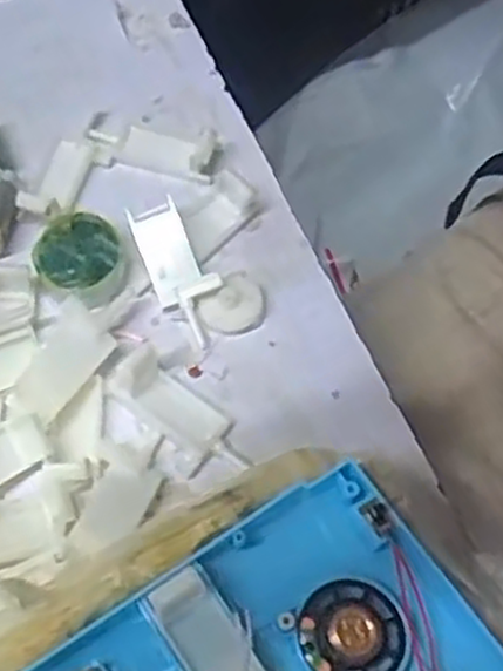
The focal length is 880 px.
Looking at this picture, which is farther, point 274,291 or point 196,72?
point 196,72

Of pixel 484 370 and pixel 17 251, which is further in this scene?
pixel 484 370

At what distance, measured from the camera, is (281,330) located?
1.063 ft

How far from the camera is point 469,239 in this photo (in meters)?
0.442

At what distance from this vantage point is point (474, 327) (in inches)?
15.31

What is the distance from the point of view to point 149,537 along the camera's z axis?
247mm

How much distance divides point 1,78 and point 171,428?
179mm

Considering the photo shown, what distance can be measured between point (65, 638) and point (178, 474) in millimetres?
76

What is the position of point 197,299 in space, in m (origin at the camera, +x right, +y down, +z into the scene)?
(-0.020, -0.013, 0.321)

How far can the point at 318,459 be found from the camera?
0.269 metres

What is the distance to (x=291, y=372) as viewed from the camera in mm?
317

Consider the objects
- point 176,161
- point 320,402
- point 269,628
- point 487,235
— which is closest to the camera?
point 269,628

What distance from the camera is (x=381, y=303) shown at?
1.430 feet

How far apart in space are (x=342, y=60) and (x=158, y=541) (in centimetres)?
59.5

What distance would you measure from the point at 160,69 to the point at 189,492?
0.186 meters

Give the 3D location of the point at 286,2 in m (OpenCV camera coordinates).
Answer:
(0.037, -0.368, 0.976)

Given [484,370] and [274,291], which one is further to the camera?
[484,370]

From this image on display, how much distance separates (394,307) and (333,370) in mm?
113

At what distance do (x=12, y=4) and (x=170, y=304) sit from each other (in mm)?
174

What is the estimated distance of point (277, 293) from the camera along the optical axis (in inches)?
12.96

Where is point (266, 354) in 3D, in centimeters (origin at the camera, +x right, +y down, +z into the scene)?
(0.5, 0.7, 31.9)

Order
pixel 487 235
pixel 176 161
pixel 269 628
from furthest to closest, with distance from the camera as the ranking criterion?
pixel 487 235 > pixel 176 161 > pixel 269 628

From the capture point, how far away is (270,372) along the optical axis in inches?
12.48
